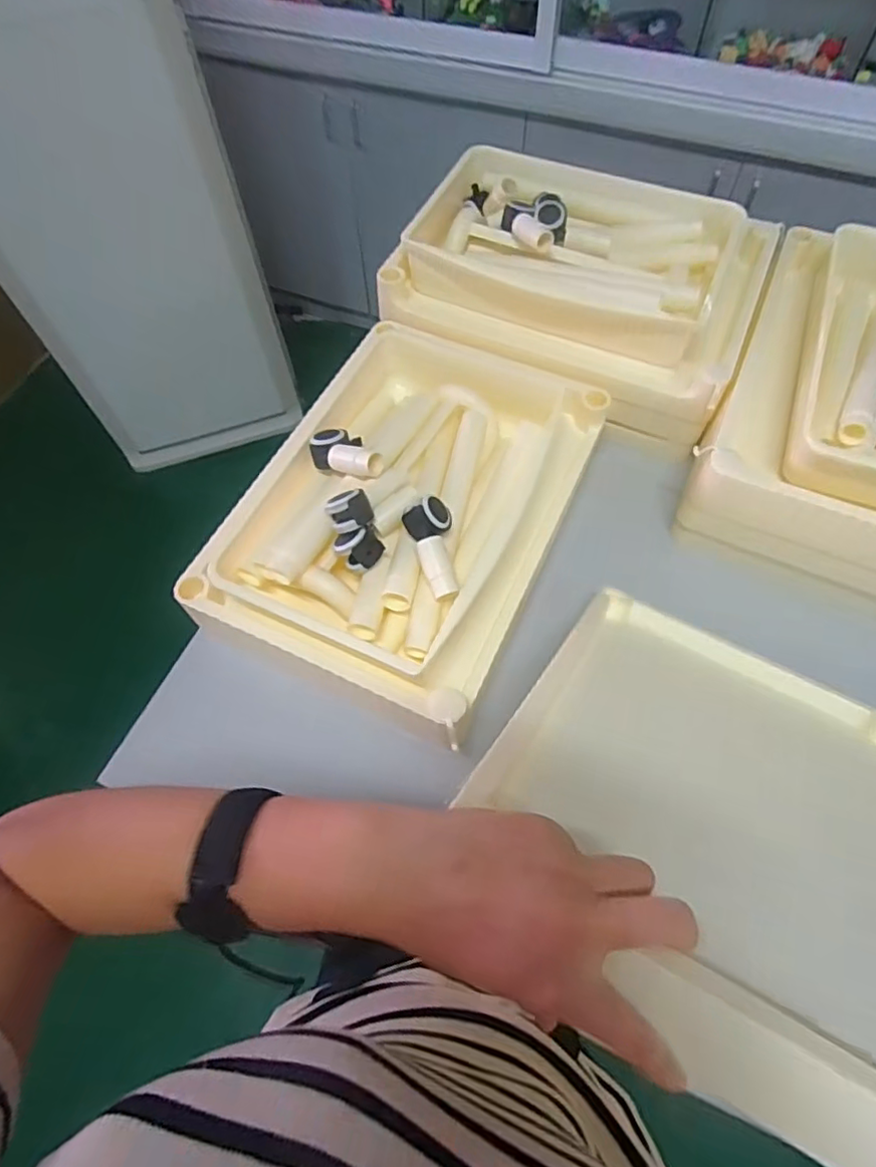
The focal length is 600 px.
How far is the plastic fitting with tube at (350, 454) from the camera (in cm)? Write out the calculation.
Edges: (309, 448), (382, 460)
Real span ≈ 8.1 cm
Span in the image = √((382 − 309)² + (460 − 448)²) = 74 px
Depth = focal length × real span ÷ span in the image = 600 × 8.1 ÷ 74 = 65.7 cm
